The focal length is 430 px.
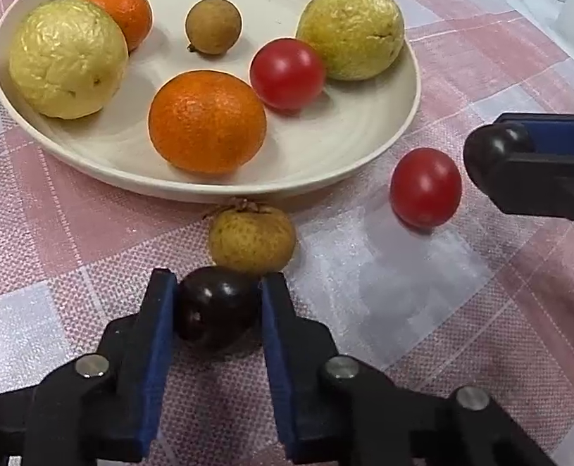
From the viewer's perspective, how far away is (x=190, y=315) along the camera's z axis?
4.92 inches

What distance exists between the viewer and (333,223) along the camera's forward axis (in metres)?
0.192

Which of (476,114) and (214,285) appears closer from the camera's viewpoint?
(214,285)

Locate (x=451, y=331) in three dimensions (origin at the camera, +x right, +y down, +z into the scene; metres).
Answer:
(0.072, 0.044, 0.176)

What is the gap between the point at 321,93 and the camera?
231mm

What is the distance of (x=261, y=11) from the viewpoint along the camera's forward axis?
0.871 ft

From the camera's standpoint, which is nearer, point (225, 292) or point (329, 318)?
point (225, 292)

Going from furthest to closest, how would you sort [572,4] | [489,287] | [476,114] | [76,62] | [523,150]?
[572,4] → [476,114] → [489,287] → [76,62] → [523,150]

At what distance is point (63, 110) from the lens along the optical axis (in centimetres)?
16.3

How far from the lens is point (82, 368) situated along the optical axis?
0.077m

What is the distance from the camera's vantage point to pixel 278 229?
0.510ft

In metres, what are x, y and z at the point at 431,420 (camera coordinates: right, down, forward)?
(0.030, 0.038, 0.078)

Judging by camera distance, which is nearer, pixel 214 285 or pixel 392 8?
pixel 214 285

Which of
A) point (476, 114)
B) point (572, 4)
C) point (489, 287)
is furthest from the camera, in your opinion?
point (572, 4)

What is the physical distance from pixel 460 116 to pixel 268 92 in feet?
0.448

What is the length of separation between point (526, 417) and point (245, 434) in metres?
0.124

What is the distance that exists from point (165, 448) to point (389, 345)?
92 millimetres

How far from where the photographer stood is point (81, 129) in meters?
0.180

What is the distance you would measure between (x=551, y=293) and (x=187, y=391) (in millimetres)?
185

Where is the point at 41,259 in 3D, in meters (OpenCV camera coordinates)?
(-0.095, 0.013, 0.151)

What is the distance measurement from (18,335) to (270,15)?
245 mm

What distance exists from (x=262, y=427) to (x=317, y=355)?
63 millimetres

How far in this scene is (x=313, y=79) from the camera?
0.203 m
